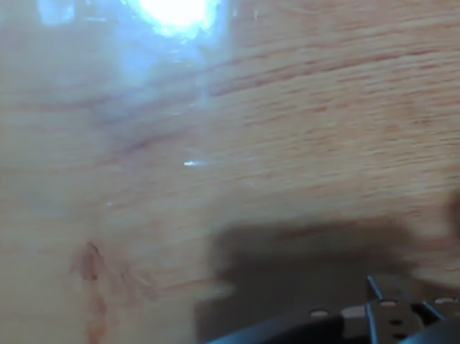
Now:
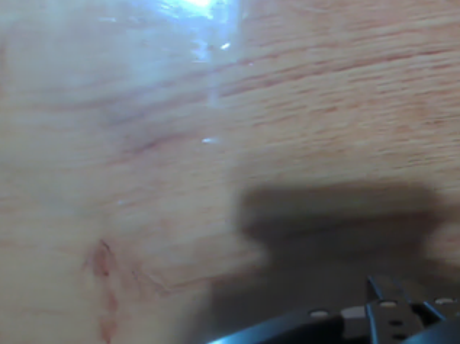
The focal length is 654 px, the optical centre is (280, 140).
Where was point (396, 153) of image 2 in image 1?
[386, 152]
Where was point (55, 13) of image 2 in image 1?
[46, 14]
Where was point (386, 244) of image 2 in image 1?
[377, 244]
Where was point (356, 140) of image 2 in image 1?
[345, 139]
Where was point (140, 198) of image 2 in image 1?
[129, 199]
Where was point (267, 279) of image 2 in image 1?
[258, 280]
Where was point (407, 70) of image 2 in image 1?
[394, 70]
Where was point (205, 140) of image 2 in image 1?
[195, 140]
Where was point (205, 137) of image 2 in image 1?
[195, 137]
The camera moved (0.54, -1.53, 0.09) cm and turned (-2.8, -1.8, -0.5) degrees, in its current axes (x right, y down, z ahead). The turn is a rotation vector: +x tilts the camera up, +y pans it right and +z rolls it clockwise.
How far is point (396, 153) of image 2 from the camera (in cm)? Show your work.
Same point in image 1: (386, 152)
Lens distortion: small
Without the rotation = (386, 152) rotated by (2.8, 1.8, 0.5) degrees = (407, 121)
Parallax in y = 121 - 153 = -32 px
Pixels from centre = 121 - 140 = -19 px
Depth = (focal length * move down - pixels from centre * move ahead) / parallax = (654 * (-1.53) - (-19) * 0.09) / (-32) = (-1000.62 - (-1.71)) / (-32) = -998.91 / (-32) = 31.2 cm
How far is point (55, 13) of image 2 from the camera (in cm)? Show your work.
Same point in image 1: (46, 14)
Lens distortion: small
Without the rotation = (46, 14) rotated by (2.8, 1.8, 0.5) degrees = (68, -20)
Parallax in y = -20 - 13 = -33 px
Pixels from centre = -20 - 140 = -160 px
Depth = (focal length * move down - pixels from centre * move ahead) / parallax = (654 * (-1.53) - (-160) * 0.09) / (-33) = (-1000.62 - (-14.4)) / (-33) = -986.22 / (-33) = 29.9 cm
